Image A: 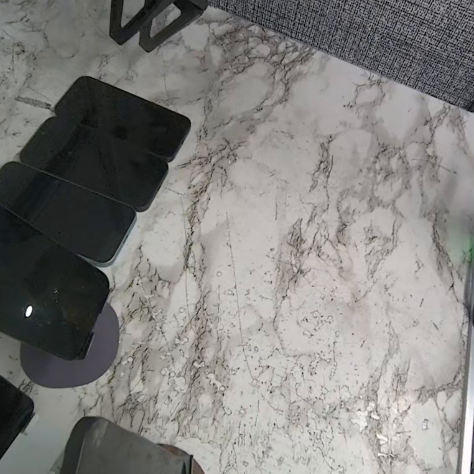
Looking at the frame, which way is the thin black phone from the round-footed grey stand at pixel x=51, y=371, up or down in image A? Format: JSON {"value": "up"}
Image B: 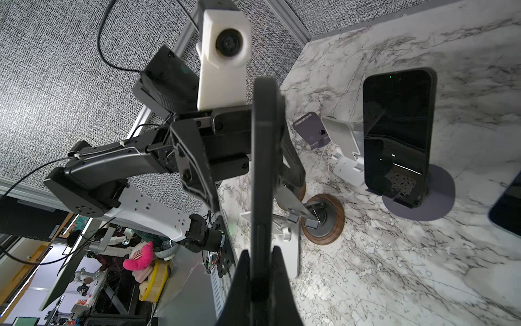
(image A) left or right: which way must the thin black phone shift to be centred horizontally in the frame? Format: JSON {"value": "right"}
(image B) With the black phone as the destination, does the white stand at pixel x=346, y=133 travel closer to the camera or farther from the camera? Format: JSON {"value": "closer"}
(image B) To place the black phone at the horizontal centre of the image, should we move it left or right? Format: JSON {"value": "left"}
